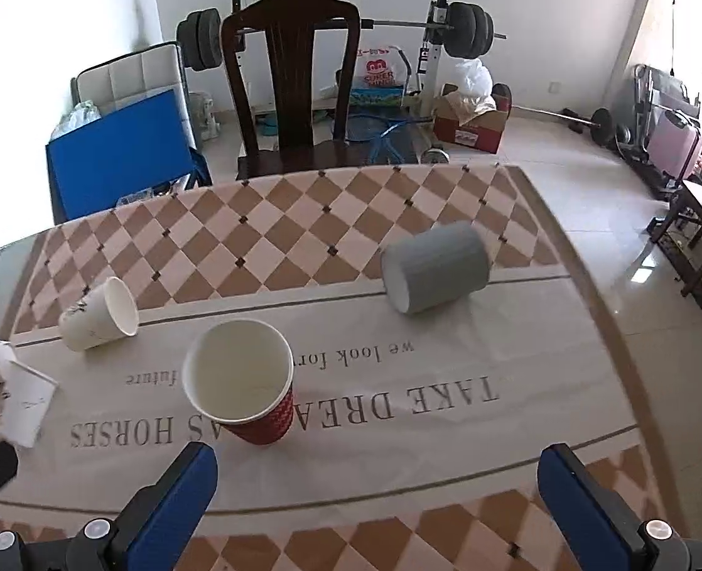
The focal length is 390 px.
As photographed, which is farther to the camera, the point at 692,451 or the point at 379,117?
the point at 379,117

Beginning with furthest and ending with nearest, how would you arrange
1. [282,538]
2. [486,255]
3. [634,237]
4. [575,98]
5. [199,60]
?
[575,98] > [634,237] > [199,60] > [486,255] > [282,538]

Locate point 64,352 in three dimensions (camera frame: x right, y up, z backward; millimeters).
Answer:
(-380, -72, -404)

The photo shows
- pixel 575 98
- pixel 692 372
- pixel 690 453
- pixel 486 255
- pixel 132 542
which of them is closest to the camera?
pixel 132 542

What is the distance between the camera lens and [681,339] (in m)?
1.255

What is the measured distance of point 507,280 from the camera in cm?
47.6

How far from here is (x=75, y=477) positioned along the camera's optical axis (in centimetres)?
30.6

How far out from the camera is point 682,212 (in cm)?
159.4

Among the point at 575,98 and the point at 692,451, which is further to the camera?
the point at 575,98

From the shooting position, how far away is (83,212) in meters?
0.965

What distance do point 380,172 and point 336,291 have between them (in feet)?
0.829

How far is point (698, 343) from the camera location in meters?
1.244

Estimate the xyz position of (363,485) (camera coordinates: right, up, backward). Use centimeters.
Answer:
(0.9, -18.2, -32.1)

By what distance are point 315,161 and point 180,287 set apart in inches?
33.31

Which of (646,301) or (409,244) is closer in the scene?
(409,244)

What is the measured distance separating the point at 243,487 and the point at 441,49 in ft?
7.037

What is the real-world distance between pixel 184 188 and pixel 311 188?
2.284ft

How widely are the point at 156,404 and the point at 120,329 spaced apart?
0.095 m

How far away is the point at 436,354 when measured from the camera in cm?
40.8

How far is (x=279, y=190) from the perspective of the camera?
58.0cm

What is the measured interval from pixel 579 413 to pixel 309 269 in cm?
36.5

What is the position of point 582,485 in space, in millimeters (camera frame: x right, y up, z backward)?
(59, -49, -75)

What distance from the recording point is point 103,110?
3.428 feet
